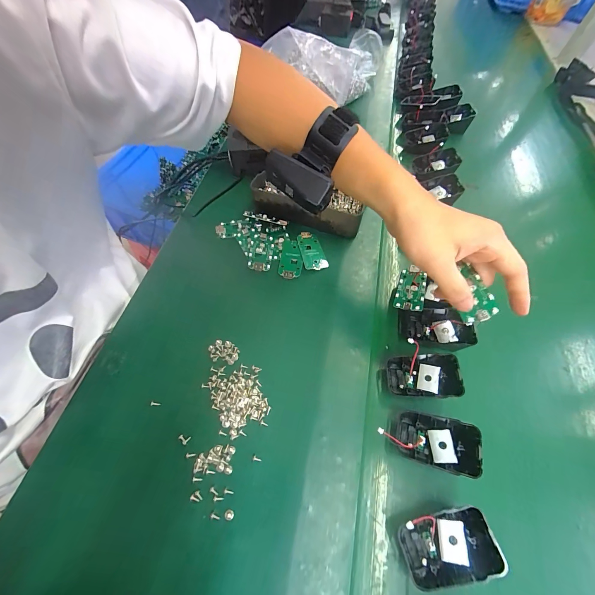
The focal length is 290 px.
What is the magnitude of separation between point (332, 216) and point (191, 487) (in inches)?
13.32

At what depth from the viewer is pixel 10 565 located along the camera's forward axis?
0.849ft

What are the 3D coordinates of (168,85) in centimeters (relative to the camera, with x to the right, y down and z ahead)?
(-10.2, -16.8, 22.7)

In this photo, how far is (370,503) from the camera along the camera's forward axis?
10.51 inches

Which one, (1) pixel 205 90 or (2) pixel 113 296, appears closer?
(1) pixel 205 90

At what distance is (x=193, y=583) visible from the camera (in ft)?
0.749

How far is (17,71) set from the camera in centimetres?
16.4

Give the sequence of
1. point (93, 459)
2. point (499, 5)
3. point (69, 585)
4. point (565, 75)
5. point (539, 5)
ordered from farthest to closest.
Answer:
point (499, 5)
point (539, 5)
point (565, 75)
point (93, 459)
point (69, 585)

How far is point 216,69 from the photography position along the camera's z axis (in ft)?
0.809

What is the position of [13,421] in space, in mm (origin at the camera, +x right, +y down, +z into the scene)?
(-274, 119, 278)

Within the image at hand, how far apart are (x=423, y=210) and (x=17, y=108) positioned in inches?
11.63

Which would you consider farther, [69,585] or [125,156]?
[125,156]

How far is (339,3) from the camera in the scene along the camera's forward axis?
2.487 ft

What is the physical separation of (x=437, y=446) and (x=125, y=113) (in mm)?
394

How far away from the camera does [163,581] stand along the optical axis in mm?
233

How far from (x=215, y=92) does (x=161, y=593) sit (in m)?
0.421

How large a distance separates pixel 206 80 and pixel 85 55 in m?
0.085

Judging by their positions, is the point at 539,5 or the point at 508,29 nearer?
the point at 539,5

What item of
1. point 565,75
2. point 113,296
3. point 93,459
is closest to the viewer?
point 93,459

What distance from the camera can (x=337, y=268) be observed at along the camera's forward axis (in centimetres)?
38.2

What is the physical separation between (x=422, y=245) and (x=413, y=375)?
0.145 m

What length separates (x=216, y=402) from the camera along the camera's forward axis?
0.963ft

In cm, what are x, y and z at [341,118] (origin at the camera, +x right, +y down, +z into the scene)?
(3.9, -15.9, 25.5)
